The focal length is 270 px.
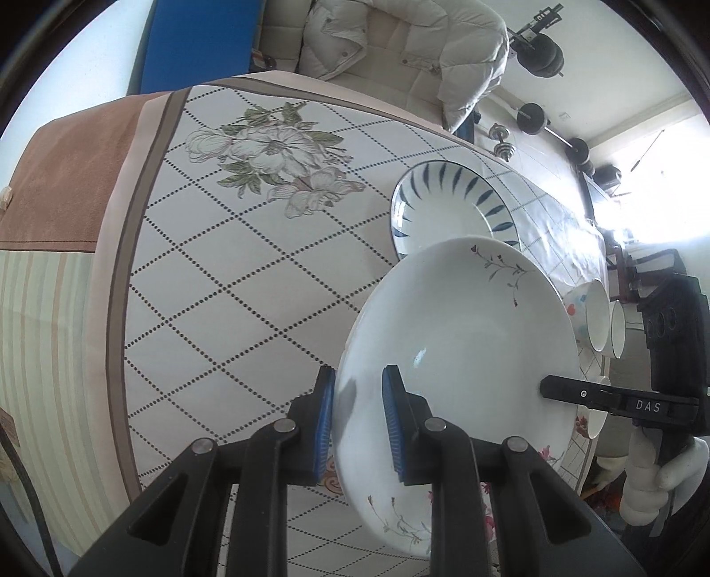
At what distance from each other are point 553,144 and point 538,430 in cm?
279.0

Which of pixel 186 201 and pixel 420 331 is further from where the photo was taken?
pixel 186 201

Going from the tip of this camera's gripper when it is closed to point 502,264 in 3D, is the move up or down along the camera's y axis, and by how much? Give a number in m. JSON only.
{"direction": "up", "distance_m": 0.058}

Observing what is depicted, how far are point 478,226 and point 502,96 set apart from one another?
7.491ft

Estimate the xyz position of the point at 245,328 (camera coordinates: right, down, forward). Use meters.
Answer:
(-0.092, 0.022, 0.213)

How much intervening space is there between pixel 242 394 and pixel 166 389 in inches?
2.85

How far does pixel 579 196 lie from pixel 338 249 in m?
2.726

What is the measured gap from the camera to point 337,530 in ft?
0.702

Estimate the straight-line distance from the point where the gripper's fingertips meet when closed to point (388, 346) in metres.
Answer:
0.020

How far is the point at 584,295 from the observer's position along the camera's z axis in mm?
292

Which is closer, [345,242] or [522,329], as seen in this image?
[522,329]

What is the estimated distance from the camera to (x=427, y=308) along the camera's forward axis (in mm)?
142

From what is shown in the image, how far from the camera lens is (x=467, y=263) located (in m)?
0.145

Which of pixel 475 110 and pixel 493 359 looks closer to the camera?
pixel 493 359

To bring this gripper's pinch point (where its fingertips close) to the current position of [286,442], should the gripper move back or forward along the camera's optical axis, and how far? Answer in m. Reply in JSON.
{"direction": "back", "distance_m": 0.063}

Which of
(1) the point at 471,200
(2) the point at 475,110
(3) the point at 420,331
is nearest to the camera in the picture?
(3) the point at 420,331

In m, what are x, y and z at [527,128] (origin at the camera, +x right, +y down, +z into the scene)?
(1.329, -1.348, 1.480)

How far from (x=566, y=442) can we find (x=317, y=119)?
0.388 metres

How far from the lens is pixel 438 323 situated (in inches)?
5.87

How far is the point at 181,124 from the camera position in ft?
0.651

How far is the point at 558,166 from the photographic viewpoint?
5.458ft

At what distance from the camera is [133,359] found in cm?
17.7

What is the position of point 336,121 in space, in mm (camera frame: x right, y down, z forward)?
(-23, -202, 256)

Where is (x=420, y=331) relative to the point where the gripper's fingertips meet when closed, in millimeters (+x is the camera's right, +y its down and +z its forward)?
(35, -19, 14)

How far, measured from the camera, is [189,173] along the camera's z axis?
0.205 metres

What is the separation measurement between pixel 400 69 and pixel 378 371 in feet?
2.824

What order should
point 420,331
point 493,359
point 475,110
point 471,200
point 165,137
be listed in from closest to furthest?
point 420,331 → point 493,359 → point 165,137 → point 471,200 → point 475,110
